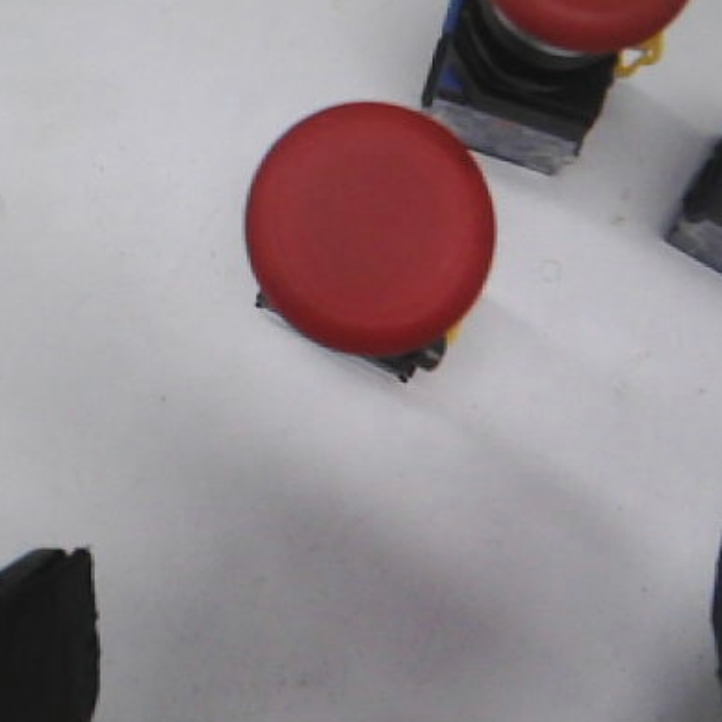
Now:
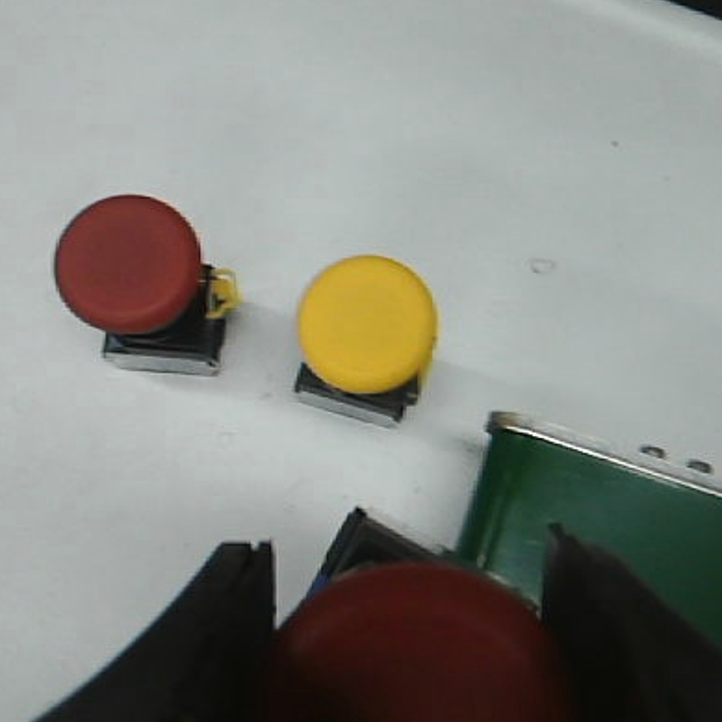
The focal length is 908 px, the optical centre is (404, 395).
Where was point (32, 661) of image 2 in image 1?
[235, 515]
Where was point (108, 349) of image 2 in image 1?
[434, 92]
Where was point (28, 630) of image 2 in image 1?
[237, 471]
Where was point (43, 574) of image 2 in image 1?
[269, 400]
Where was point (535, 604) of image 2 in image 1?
out of view
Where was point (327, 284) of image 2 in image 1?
out of view
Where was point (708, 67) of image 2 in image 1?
out of view
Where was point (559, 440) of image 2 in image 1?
out of view
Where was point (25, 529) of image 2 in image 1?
[254, 332]
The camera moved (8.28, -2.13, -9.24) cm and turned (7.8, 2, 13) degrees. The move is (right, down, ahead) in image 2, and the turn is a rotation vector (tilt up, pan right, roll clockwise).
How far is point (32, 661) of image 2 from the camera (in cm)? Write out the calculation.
Same point in image 1: (235, 515)
Lens distortion: small
Corrected for the turn = (235, 515) rotated by (-7.8, -2, -13) degrees = (243, 685)
Disparity in x = 243 - 32 = 211 px
Pixels from centre = 243 - 404 = -161 px
Depth = (focal length * move right - pixels from centre * move ahead) / disparity = (908 * 8.28 - (-161) * (-9.24)) / 211 = (7518.24 - 1487.64) / 211 = 6030.6 / 211 = 28.6 cm
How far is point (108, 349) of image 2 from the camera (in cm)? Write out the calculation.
Same point in image 1: (434, 92)
Lens distortion: small
Corrected for the turn = (434, 92) rotated by (-7.8, -2, -13) degrees = (349, 228)
Disparity in x = 349 - 108 = 241 px
Pixels from centre = 349 - 404 = -55 px
Depth = (focal length * move right - pixels from centre * move ahead) / disparity = (908 * 8.28 - (-55) * (-9.24)) / 241 = (7518.24 - 508.2) / 241 = 7010.04 / 241 = 29.1 cm
